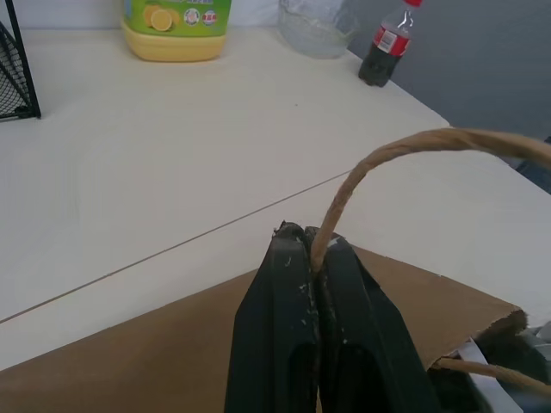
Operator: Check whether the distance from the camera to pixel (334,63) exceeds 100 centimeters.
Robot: No
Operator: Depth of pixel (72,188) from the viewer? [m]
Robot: 0.309 meters or so.
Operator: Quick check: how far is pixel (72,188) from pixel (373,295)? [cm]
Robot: About 31.9 centimeters.
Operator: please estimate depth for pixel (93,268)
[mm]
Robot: Its depth is about 263 millimeters.
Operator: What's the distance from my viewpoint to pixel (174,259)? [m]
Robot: Roughly 0.288 meters.
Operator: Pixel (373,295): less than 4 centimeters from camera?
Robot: No
